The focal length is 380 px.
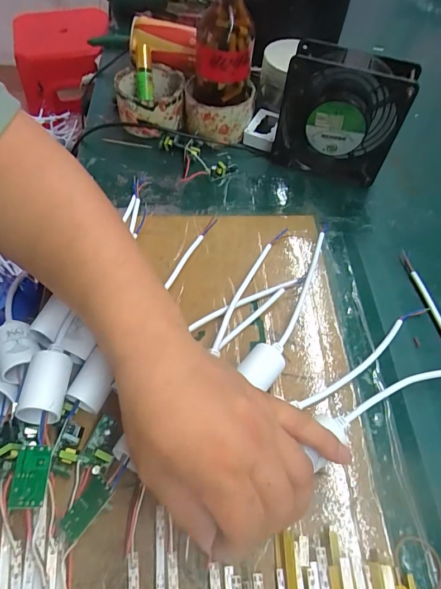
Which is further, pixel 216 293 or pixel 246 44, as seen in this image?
pixel 246 44

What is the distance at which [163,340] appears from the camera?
224mm

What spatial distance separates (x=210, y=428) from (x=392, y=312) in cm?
22.2

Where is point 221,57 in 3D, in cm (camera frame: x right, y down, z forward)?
(0.1, -23.8, 37.8)

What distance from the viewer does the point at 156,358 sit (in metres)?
0.213

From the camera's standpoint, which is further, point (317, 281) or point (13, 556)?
point (317, 281)

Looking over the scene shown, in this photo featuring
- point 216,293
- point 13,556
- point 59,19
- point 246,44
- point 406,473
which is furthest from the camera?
point 59,19

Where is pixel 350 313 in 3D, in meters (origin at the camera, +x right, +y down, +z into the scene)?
(0.118, 0.017, 0.342)

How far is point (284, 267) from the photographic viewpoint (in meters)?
0.360

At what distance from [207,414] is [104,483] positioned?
10.2cm

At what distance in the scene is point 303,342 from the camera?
32.1 centimetres

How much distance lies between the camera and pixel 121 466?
0.829ft

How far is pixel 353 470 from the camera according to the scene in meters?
0.268

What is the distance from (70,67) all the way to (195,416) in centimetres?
123.7

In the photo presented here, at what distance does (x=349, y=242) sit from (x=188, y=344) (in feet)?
0.753

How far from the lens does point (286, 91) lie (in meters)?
0.399

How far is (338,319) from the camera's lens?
0.335 metres

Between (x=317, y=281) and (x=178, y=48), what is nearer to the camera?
(x=317, y=281)

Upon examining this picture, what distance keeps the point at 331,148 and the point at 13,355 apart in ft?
1.184

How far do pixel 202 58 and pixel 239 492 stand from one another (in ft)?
1.322

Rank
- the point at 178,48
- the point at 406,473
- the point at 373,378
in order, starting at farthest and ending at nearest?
1. the point at 178,48
2. the point at 373,378
3. the point at 406,473

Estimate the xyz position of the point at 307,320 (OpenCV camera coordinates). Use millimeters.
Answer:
(77, 23, 333)

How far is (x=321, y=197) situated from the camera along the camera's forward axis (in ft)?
1.375
